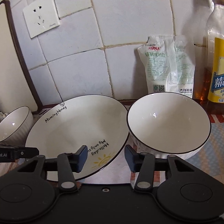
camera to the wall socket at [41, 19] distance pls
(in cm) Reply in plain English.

The wall socket at [41, 19] is at a depth of 19.8 centimeters.

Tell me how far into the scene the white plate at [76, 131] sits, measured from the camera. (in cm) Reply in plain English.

The depth of the white plate at [76, 131] is 24.3 centimeters.

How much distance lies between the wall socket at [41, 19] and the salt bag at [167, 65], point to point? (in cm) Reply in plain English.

Between the wall socket at [41, 19] and the salt bag at [167, 65], the distance is 28.7 centimeters.

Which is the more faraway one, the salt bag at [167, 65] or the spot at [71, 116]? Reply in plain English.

Between the salt bag at [167, 65] and the spot at [71, 116], the object deeper in the scene is the spot at [71, 116].

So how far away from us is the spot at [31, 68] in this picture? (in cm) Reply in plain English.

From where the picture was taken, the spot at [31, 68] is about 29.0 centimeters away.

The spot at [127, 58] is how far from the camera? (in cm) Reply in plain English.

In camera coordinates, the spot at [127, 58] has a depth of 25.3 centimeters.

